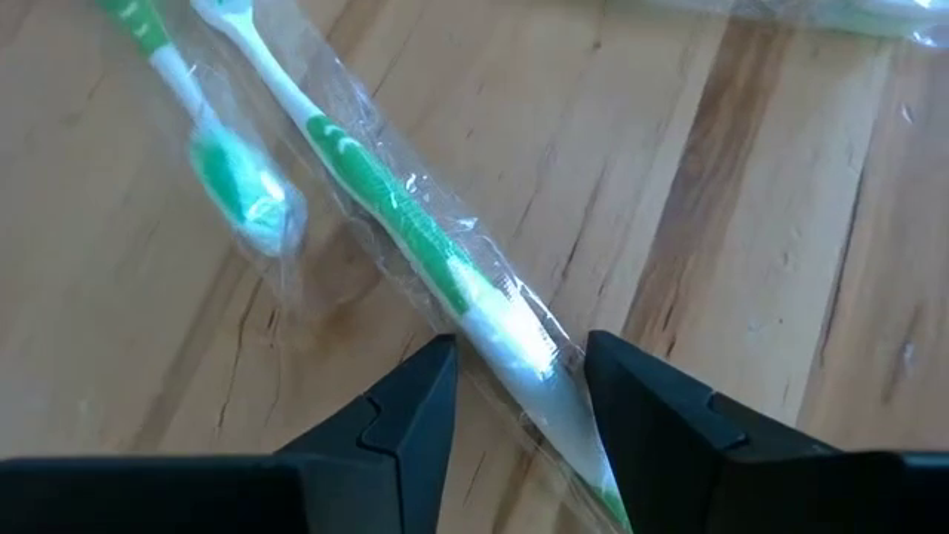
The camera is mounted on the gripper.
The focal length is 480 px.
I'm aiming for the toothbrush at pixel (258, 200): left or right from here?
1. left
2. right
1.
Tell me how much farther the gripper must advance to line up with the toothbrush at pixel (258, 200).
0.006 m
